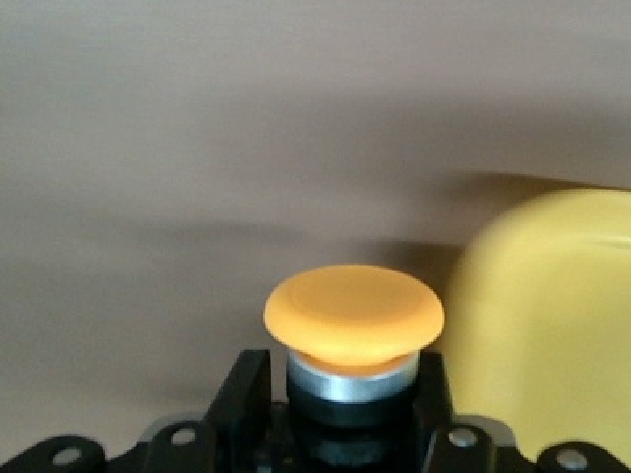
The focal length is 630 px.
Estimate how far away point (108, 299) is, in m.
0.195
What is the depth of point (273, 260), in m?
0.193
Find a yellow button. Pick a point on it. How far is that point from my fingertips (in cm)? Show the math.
Where the fingertips would meet: at (345, 389), depth ≈ 16.4 cm
Yellow button: at (347, 317), depth ≈ 12.8 cm
Forward = object depth - fingertip depth = 12.8 - 16.4 = -3.6 cm
Right of the fingertips ≈ 0.3 cm
Down from the fingertips ≈ -2.8 cm
Total distance = sqrt(forward^2 + right^2 + down^2) = sqrt((-3.6)^2 + 0.3^2 + (-2.8)^2) = 4.6 cm
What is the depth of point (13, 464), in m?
0.109
